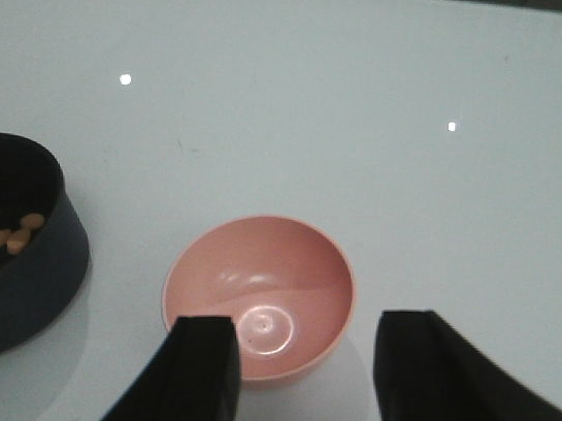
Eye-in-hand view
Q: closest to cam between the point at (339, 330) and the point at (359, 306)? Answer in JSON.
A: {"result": "point at (339, 330)"}
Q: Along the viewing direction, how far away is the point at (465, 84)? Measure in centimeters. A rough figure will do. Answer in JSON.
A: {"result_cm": 61}
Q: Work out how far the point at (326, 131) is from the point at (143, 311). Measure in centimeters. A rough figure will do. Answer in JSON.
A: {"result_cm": 27}
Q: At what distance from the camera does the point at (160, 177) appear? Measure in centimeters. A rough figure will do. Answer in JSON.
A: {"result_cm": 52}
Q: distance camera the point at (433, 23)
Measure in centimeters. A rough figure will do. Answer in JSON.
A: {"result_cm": 71}
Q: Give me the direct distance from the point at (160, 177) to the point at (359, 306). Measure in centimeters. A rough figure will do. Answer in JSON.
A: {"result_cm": 24}
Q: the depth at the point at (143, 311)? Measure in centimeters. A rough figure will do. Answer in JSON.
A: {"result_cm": 41}
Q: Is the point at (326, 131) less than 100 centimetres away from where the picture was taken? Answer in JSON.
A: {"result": true}
